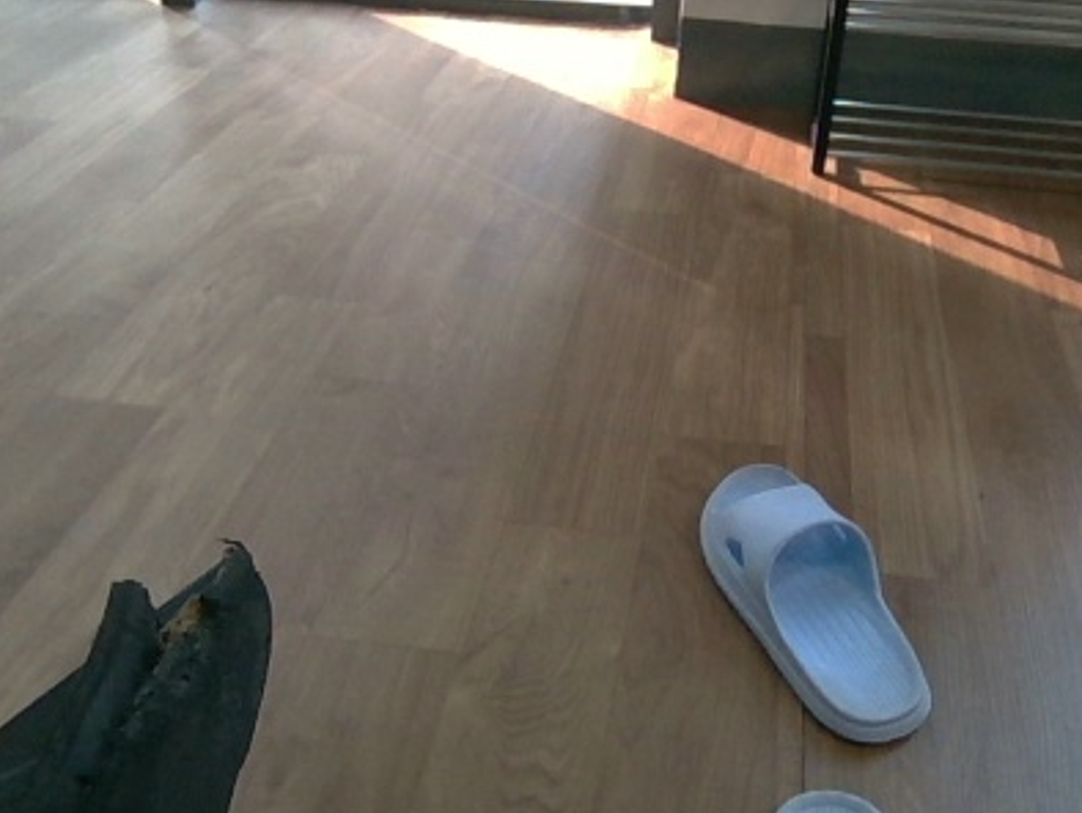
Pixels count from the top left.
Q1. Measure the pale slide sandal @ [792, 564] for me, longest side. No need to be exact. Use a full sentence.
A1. Measured end to end, the pale slide sandal @ [792, 564] is approximately 0.22 m.

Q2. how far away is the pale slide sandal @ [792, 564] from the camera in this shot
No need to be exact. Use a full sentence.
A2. In camera coordinates, the pale slide sandal @ [792, 564] has a depth of 0.77 m.

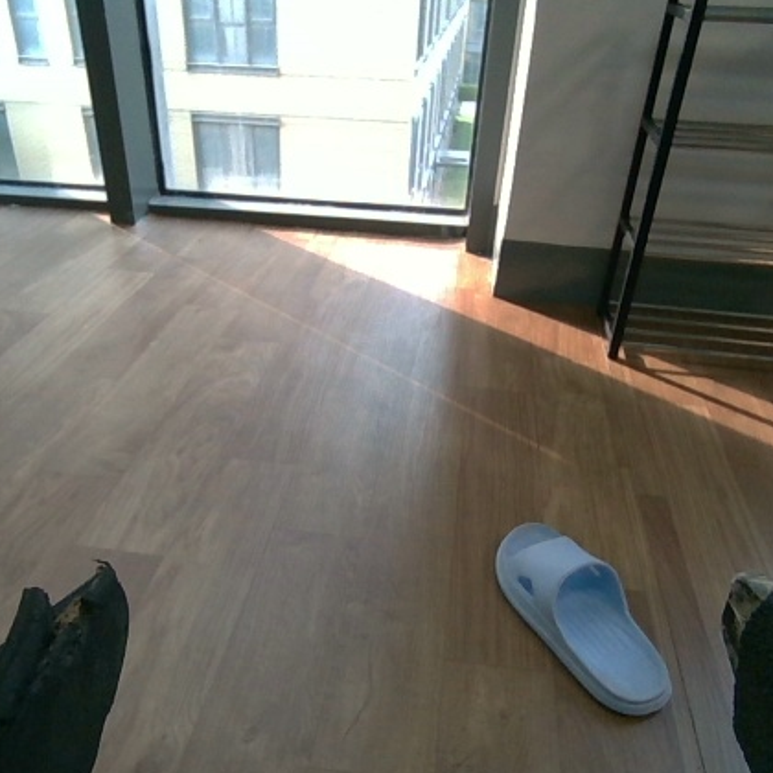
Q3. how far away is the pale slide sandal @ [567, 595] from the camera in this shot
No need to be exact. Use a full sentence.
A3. In camera coordinates, the pale slide sandal @ [567, 595] has a depth of 0.74 m.

